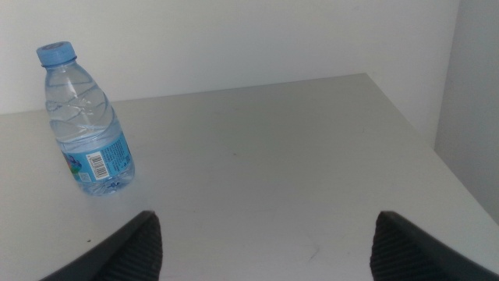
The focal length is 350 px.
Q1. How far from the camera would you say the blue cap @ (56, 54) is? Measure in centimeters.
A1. 33 centimeters

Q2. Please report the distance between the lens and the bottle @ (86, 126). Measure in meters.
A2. 0.36 meters

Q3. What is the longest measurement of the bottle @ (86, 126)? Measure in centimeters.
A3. 16 centimeters

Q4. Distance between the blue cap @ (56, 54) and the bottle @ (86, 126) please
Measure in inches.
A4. 3 inches

